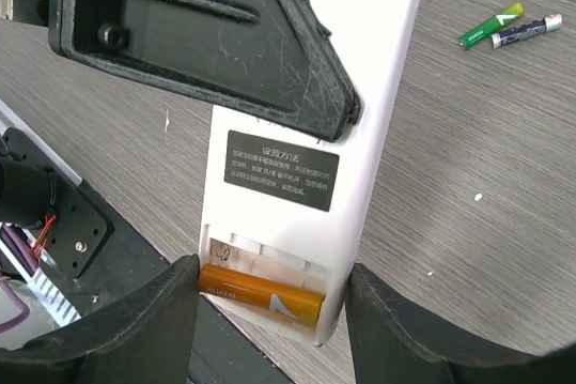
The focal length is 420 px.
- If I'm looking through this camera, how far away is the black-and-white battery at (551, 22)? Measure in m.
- approximately 0.276 m
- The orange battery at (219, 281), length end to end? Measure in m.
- approximately 0.041 m
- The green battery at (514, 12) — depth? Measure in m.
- approximately 0.285 m
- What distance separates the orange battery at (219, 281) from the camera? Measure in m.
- approximately 0.137 m
